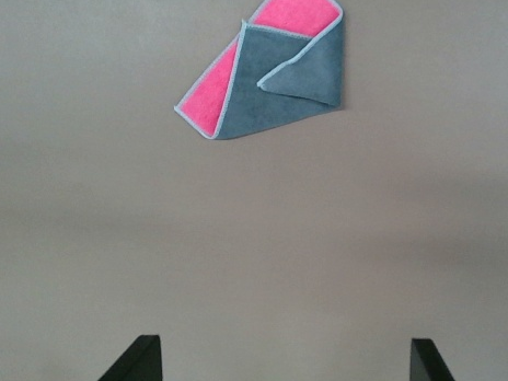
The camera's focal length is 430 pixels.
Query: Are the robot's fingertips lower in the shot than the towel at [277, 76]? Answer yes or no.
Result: yes
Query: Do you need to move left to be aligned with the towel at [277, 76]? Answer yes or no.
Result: yes
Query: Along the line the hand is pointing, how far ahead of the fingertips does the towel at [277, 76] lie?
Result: roughly 402 millimetres
